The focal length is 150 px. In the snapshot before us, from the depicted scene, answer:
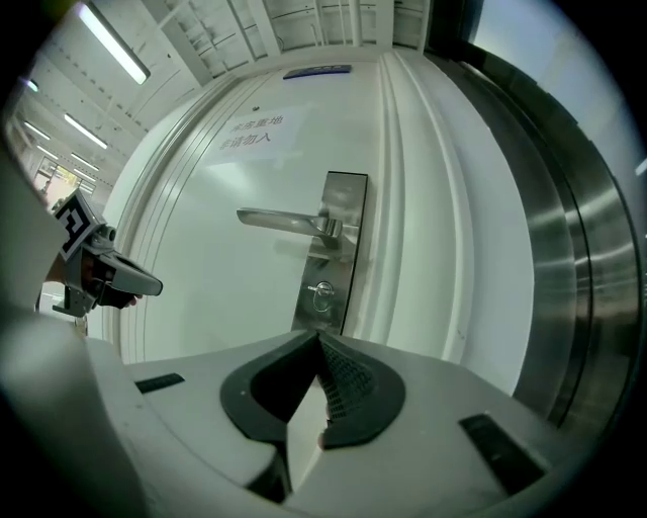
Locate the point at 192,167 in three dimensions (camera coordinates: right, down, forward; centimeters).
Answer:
(-40.4, -28.1, 34.6)

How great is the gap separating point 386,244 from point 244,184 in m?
0.299

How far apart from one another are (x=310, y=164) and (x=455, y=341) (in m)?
0.351

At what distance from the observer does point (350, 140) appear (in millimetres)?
272

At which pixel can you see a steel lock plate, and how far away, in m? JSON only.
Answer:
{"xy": [334, 252], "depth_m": 0.215}

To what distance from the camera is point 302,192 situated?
0.838 ft

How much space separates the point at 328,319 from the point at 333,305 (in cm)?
2.0

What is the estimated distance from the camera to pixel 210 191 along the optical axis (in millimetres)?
297

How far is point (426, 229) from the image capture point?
165 millimetres

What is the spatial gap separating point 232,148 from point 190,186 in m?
0.156

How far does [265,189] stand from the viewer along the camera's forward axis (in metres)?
0.270

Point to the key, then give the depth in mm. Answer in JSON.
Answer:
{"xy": [322, 292], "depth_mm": 205}

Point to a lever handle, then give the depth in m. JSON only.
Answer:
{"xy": [287, 222], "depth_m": 0.170}

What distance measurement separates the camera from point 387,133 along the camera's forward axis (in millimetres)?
227

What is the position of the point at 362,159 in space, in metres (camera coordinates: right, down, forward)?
(0.075, -0.187, 0.256)

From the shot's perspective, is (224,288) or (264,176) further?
(264,176)

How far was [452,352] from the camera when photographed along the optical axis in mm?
119

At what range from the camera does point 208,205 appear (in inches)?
11.29

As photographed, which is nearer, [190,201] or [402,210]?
[402,210]

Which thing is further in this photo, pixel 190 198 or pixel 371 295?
pixel 190 198
